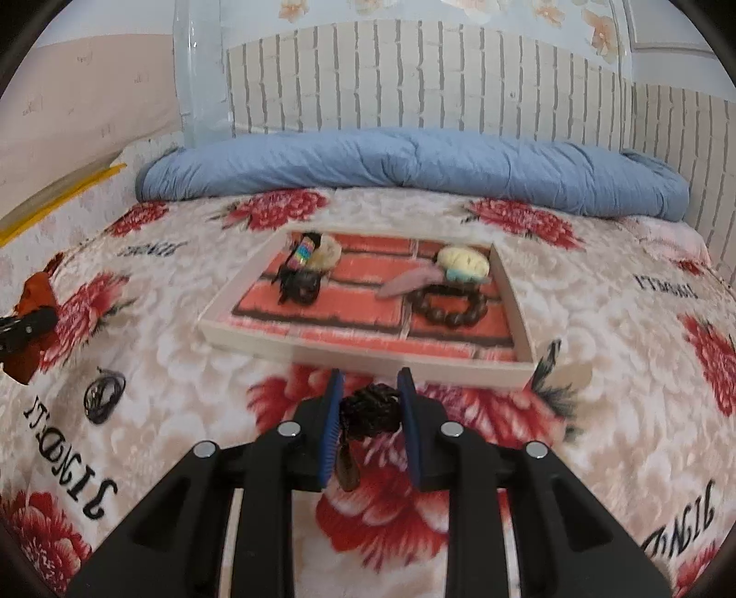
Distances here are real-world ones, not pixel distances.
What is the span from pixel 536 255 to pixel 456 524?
0.457 meters

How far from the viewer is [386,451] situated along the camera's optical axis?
18.8cm

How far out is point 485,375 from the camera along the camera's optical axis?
0.219m

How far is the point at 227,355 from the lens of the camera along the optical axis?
260mm

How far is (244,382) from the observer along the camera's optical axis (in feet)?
0.771

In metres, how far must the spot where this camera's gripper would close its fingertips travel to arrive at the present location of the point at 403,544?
0.122

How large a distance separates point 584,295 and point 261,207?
0.655 m

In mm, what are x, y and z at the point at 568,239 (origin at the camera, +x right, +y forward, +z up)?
(412, 470, 127)

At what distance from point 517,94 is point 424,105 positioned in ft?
1.270

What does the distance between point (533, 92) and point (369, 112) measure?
0.680 m

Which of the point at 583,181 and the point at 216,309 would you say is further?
the point at 583,181

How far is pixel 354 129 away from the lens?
2.952 feet

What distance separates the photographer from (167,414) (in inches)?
7.78

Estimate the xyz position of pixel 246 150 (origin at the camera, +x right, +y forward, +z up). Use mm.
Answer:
(-370, 712, 456)

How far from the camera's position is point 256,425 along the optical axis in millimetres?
201

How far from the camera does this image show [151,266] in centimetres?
41.8

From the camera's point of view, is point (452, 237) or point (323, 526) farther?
point (452, 237)

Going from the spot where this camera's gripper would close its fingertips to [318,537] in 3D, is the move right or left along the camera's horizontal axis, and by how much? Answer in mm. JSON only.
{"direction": "left", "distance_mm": 34}

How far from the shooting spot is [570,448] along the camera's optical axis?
171 millimetres

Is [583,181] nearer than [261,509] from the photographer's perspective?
No

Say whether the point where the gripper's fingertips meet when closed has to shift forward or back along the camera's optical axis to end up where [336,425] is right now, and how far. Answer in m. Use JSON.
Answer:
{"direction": "back", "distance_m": 0.033}

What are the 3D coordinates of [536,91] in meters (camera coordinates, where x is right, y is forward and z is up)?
(0.661, 0.735, 0.829)

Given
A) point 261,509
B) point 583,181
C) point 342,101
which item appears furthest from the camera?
point 342,101

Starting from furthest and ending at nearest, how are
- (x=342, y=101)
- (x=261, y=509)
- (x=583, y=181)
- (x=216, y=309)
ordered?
(x=342, y=101)
(x=583, y=181)
(x=216, y=309)
(x=261, y=509)

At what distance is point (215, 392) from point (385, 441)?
15.8cm

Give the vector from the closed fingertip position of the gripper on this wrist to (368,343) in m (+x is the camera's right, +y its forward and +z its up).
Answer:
(-0.001, 0.146, -0.005)

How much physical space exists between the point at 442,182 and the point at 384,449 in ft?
2.094
